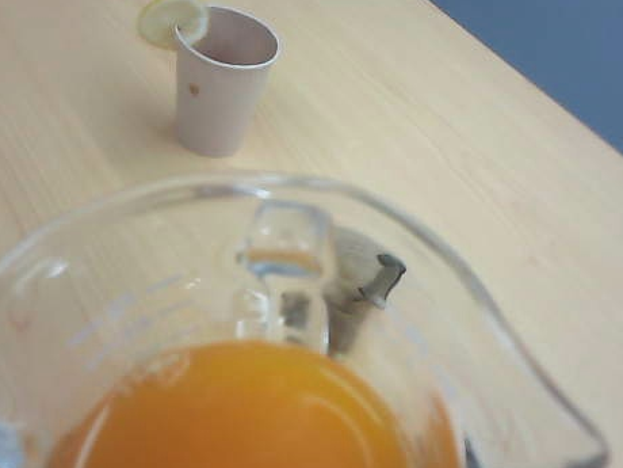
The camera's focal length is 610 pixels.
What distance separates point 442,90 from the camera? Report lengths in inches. 25.2 in
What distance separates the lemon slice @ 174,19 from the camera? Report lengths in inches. 16.3 in
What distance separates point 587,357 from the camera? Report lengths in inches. 17.6 in
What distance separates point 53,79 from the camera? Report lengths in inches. 19.4 in
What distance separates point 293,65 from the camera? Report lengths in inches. 23.4 in
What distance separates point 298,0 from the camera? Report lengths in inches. 27.0 in
